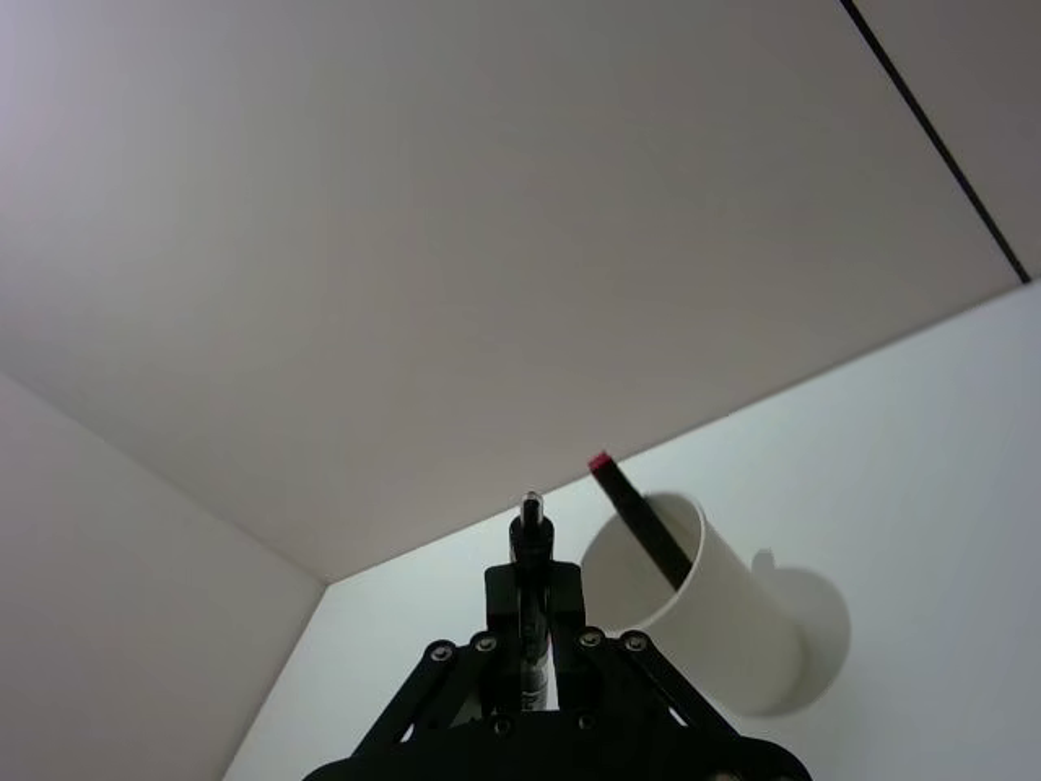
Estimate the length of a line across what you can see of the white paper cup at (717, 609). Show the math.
Actual size ≈ 12.0 cm
Edges: (598, 535), (802, 662)
Size in the image = √((802 − 598)² + (662 − 535)²) = 240 px
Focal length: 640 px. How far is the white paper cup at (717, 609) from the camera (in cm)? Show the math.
Depth = focal length × actual size ÷ size in the image = 640 × 12.0 ÷ 240 = 32.0 cm
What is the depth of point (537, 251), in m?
0.47
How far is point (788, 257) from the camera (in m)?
0.42
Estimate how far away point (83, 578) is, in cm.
79.8
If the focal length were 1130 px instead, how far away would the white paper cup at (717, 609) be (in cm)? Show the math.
Depth = focal length × actual size ÷ size in the image = 1130 × 12.0 ÷ 240 = 56.5 cm
